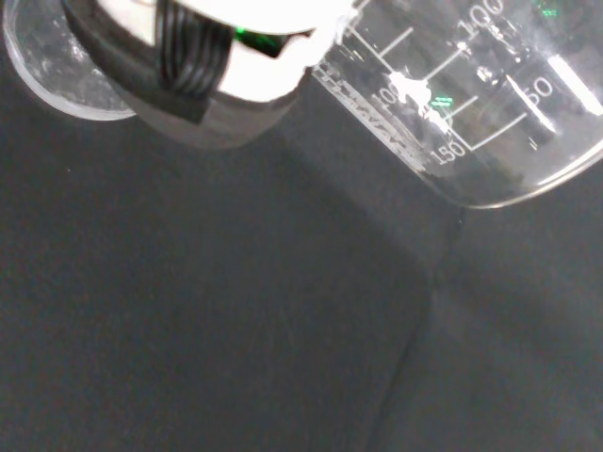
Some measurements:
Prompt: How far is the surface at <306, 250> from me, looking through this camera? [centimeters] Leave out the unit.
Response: 28.1

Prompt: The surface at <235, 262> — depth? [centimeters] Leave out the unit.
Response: 25.9

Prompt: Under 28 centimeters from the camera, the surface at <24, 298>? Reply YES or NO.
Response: YES

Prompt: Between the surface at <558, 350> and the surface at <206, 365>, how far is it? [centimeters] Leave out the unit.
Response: 25.6

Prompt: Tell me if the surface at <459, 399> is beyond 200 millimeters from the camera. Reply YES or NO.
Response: YES

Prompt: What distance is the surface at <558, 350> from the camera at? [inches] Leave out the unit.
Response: 15.3

